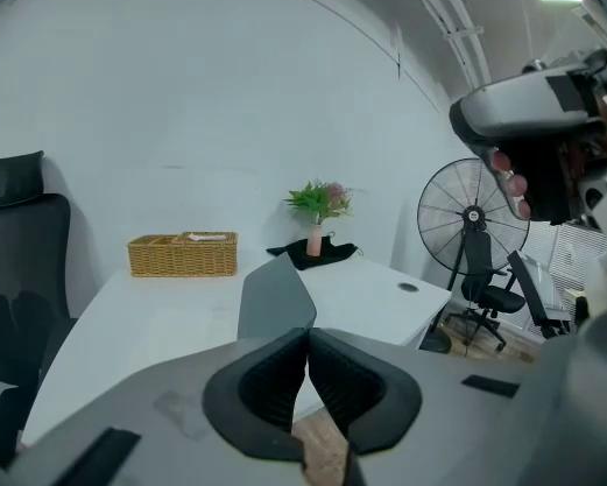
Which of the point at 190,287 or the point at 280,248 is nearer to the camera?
the point at 190,287

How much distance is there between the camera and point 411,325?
0.989 ft

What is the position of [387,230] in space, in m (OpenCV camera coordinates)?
(0.591, -0.090, 1.172)

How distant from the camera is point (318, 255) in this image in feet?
2.298

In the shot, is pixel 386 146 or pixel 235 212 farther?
pixel 386 146

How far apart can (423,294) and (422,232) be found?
0.827m

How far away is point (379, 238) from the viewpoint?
1.137m

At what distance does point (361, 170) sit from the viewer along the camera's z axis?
907 millimetres

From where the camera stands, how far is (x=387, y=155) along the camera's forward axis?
3.280ft

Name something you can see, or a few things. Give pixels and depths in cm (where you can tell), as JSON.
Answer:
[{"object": "black cloth", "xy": [333, 254], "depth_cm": 72.1}, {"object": "woven basket", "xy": [183, 256], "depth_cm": 40.0}, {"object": "standing fan", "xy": [464, 217], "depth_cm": 91.7}, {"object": "black office chair", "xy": [13, 261]}, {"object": "pink vase", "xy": [316, 240], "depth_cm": 69.9}]

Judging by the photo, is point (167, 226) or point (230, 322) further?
point (167, 226)

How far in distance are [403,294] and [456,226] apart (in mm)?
948

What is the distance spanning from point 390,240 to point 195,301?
1.265 meters

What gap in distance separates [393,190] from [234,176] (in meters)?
1.020

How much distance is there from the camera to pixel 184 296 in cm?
33.2

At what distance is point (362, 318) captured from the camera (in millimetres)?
324

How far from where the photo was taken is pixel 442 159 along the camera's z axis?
154.6 centimetres

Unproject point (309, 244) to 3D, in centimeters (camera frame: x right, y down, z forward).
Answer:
(2.4, 0.5, 70.6)
